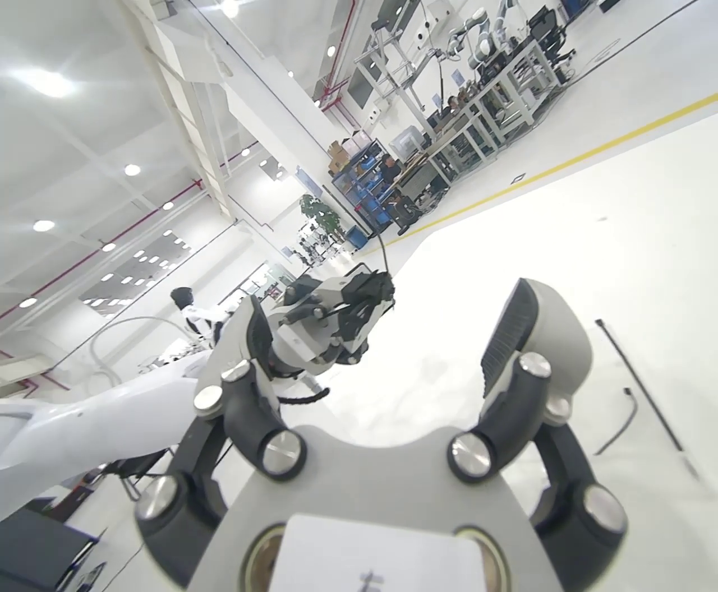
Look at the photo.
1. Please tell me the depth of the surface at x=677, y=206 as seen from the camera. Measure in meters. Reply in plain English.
In this image, the depth of the surface at x=677, y=206 is roughly 0.27 m.
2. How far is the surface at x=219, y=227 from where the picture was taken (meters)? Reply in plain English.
The surface at x=219, y=227 sits 6.58 m from the camera.
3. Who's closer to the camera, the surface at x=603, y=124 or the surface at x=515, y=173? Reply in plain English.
Checking the surface at x=603, y=124 against the surface at x=515, y=173, the one with less depth is the surface at x=603, y=124.
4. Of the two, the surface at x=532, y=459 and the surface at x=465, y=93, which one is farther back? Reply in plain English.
Ranking the surface at x=532, y=459 and the surface at x=465, y=93 by depth, the farther comes out as the surface at x=465, y=93.
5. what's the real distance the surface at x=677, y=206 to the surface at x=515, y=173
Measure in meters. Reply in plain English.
Going straight from the surface at x=677, y=206 to the surface at x=515, y=173 covers 2.78 m.
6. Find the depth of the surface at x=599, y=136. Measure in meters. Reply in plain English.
The surface at x=599, y=136 sits 1.96 m from the camera.
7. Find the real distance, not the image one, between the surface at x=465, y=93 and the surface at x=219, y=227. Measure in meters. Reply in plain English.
The distance from the surface at x=465, y=93 to the surface at x=219, y=227 is 6.39 m.
